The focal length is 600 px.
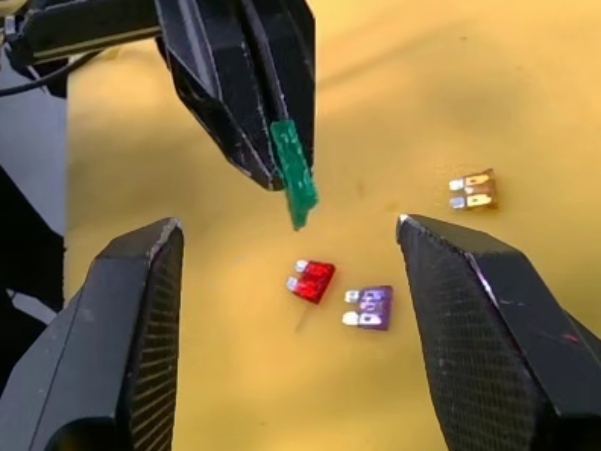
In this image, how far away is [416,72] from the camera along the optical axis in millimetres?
308

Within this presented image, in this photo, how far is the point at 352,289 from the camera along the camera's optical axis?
255 millimetres

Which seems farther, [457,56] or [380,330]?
[457,56]

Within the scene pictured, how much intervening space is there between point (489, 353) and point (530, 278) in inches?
0.43

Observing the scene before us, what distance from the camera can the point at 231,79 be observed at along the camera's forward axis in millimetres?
126

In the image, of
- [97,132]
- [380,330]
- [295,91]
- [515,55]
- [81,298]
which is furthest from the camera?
[97,132]

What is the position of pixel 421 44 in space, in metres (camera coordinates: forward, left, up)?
(0.317, -0.063, 0.096)

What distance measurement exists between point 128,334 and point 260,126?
66mm

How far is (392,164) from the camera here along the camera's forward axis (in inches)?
11.10

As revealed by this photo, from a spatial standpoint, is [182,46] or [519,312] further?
[182,46]

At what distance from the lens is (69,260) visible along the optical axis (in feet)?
1.02

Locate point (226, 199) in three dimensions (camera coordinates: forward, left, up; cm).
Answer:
(30.2, 3.8, 1.3)

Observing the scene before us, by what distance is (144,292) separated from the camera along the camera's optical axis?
0.07 m

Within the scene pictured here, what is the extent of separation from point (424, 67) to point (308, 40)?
0.598 ft

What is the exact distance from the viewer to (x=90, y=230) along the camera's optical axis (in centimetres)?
32.0

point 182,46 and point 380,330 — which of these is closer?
point 182,46

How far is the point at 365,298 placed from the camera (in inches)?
9.78

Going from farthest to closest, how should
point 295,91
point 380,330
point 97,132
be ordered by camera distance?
point 97,132 > point 380,330 > point 295,91

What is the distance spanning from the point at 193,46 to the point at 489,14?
9.00 inches

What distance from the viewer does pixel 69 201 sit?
13.27 inches

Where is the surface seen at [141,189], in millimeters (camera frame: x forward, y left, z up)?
(325, 89, 20)

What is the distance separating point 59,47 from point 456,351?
150 mm

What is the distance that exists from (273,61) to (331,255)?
0.14m
